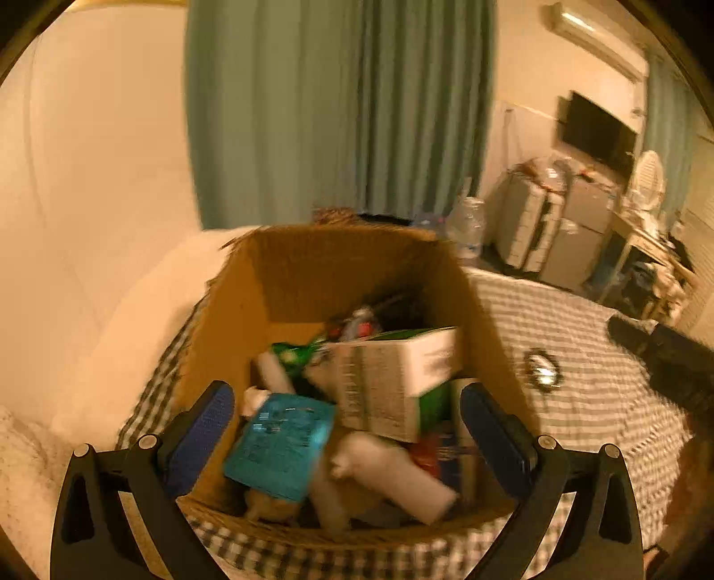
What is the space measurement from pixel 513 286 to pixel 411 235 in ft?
0.92

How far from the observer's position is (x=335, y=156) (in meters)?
1.46

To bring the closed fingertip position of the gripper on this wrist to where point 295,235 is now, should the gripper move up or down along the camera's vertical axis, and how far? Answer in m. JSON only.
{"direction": "up", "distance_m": 0.106}

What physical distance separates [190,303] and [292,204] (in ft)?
2.45

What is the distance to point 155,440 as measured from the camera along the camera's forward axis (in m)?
0.06

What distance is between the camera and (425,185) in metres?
1.79

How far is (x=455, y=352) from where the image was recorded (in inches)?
8.21

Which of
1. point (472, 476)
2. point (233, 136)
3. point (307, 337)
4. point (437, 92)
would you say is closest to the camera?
point (472, 476)

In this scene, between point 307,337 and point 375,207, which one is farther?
point 375,207

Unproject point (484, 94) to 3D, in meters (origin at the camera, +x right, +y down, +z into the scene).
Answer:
(0.897, -1.366, 1.218)

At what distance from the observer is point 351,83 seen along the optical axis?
4.315ft

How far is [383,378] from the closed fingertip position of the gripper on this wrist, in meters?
0.06

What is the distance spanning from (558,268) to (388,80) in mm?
1677

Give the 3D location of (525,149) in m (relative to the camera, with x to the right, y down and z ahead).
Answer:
(1.205, -1.047, 1.333)

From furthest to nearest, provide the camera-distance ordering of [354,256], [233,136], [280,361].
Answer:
[233,136], [354,256], [280,361]

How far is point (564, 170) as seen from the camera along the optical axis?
116.1 centimetres

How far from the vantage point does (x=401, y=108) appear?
1475mm

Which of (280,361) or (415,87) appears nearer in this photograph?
(280,361)

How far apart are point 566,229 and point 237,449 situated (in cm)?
184.4

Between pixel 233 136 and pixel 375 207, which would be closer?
pixel 233 136

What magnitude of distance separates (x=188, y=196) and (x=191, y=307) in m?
0.25

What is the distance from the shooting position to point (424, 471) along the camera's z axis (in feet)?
0.57

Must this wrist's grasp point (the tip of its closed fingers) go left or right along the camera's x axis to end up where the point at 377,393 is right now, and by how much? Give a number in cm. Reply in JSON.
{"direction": "right", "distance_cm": 2.3}

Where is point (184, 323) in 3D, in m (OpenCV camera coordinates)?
(-0.231, 0.025, 0.347)

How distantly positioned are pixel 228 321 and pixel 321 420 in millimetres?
114

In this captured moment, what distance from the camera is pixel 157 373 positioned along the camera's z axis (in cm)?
28.2

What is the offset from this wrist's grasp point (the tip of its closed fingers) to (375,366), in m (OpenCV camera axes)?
(0.021, 0.008, 0.061)
